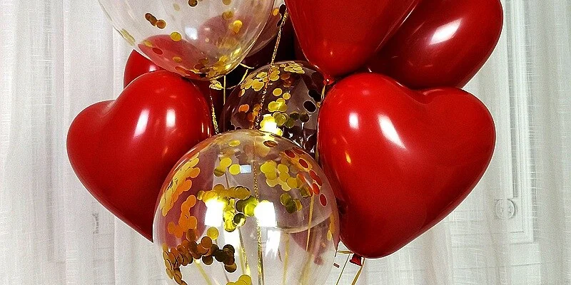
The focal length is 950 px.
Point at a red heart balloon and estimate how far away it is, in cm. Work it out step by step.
Pixel: (399, 157)
Endpoints: (340, 233), (457, 89)
Size in pixels = √((457 − 340)² + (233 − 89)²) = 186 px
Physical size ≈ 28.0 cm
Distance from the camera = focal length × physical size / size in pixels = 950 × 28.0 / 186 = 143.0 cm
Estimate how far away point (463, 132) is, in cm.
145.0
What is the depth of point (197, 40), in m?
1.423
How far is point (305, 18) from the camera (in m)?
1.431
